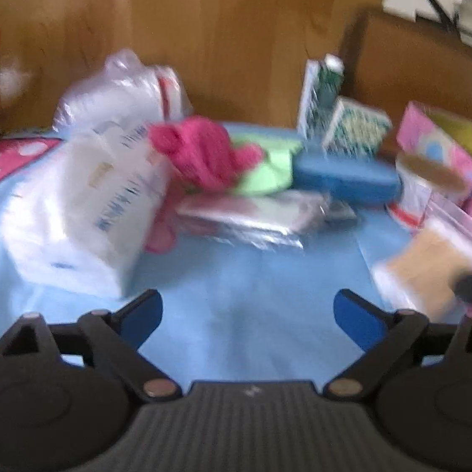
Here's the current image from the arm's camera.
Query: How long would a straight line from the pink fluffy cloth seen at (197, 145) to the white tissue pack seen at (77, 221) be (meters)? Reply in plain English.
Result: I'd say 0.112 m.
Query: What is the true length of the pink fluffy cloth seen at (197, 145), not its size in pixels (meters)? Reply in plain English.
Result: It's about 0.083 m long.
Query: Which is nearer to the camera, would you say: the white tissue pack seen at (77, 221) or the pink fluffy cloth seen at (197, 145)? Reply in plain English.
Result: Should be the white tissue pack.
